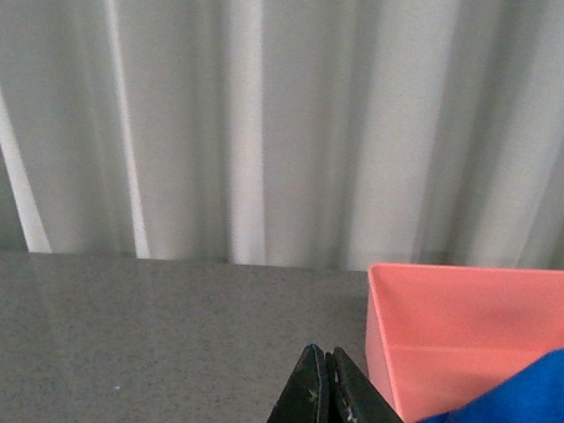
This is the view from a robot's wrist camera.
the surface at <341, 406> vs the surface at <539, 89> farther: the surface at <539, 89>
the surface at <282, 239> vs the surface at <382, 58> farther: the surface at <282, 239>
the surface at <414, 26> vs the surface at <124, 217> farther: the surface at <124, 217>
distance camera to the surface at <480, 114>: 60.9 cm
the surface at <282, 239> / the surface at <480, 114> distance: 29.2 cm
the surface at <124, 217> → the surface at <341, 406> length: 66.5 cm
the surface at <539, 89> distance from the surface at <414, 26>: 15.8 cm
